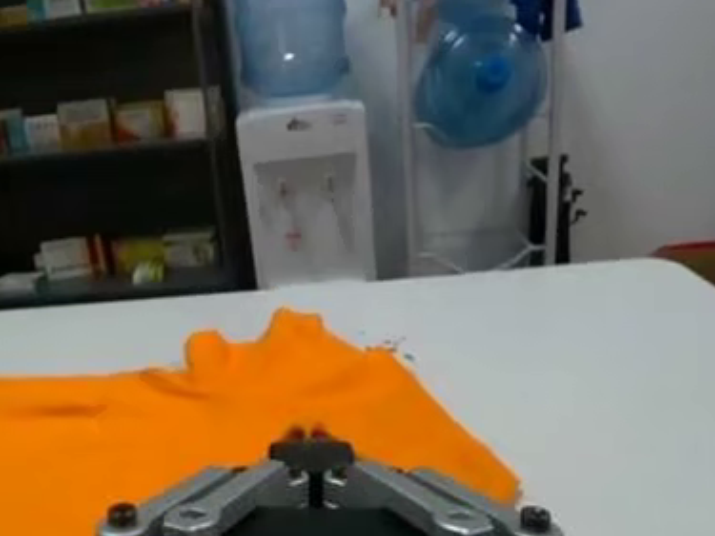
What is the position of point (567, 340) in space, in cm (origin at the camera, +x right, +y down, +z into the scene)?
(15.8, 5.6, 50.4)

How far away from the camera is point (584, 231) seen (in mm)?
1931

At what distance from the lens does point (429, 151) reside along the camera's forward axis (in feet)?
6.04

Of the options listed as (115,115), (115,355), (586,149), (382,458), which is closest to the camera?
(382,458)

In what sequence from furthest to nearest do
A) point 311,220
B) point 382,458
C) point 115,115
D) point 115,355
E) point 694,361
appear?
point 115,115 > point 311,220 > point 115,355 > point 694,361 > point 382,458

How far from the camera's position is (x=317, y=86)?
4.959ft

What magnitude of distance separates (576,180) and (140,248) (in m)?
1.26

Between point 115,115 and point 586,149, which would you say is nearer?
point 115,115

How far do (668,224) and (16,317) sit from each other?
1.81 metres

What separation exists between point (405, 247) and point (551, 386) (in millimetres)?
1465

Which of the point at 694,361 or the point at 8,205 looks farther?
the point at 8,205

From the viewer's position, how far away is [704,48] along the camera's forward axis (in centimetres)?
178.7

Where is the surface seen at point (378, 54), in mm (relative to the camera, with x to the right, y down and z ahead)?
(49, -570, 1747)

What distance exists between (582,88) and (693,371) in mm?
1505

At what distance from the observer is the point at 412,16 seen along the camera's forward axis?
4.822 feet

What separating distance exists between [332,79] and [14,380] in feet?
3.88

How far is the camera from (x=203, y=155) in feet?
5.84

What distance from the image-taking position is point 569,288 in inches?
23.58

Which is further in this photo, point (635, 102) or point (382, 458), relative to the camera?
point (635, 102)

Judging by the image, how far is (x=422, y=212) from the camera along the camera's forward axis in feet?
6.23

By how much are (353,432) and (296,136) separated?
1.12m

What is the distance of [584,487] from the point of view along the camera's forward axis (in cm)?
34.8

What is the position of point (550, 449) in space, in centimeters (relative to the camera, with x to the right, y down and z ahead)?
(11.1, 10.6, 38.0)
